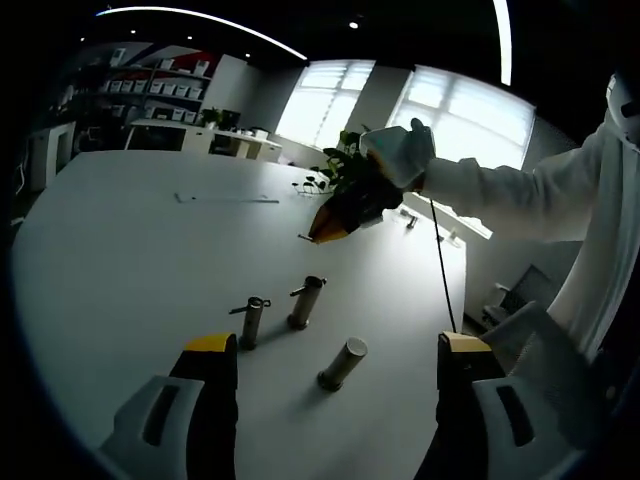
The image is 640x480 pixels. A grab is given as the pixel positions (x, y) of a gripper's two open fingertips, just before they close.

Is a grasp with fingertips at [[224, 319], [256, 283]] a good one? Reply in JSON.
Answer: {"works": false, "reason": "finger_hits_object"}

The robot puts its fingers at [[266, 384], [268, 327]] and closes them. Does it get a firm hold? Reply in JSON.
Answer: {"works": false, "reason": "finger_hits_object"}

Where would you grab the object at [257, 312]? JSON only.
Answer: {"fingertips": [[238, 303], [260, 350]]}

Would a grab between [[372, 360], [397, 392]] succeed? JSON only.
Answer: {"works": false, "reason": "misses"}

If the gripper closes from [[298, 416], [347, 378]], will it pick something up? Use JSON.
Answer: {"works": false, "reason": "finger_hits_object"}

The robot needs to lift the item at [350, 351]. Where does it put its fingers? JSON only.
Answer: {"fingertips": [[319, 340], [366, 389]]}

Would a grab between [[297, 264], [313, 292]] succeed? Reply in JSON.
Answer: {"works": false, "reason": "misses"}

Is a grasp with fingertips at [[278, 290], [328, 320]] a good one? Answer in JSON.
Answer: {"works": true}

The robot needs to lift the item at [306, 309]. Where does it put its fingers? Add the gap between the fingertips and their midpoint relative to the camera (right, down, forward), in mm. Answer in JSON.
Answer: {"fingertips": [[276, 298], [325, 302]], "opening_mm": 57, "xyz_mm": [-34, 63, 225]}

